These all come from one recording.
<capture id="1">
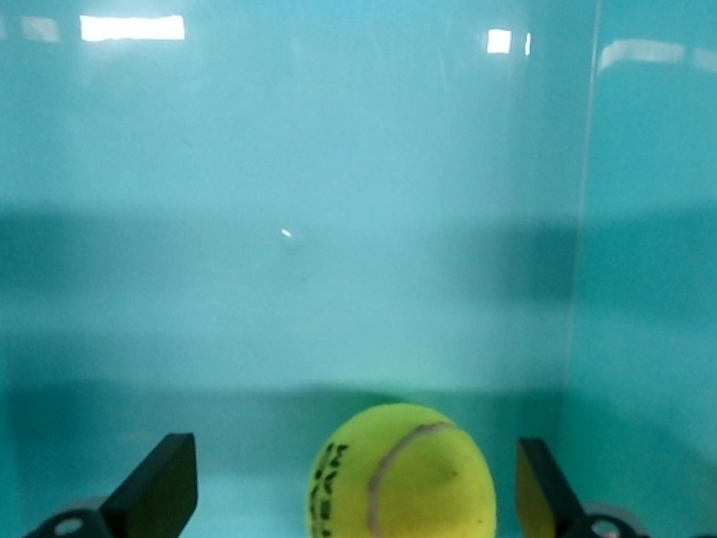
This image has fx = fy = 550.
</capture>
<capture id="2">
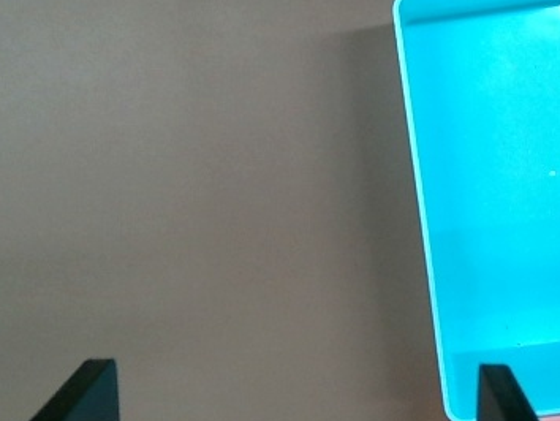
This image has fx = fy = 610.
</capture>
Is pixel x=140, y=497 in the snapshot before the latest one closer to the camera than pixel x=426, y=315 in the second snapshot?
yes
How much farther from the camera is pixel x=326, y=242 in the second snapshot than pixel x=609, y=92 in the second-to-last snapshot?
36.6cm
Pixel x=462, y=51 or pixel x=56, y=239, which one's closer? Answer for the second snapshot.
pixel x=462, y=51
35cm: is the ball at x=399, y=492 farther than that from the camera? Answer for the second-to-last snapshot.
no
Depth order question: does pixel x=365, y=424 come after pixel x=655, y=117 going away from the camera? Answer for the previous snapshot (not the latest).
yes
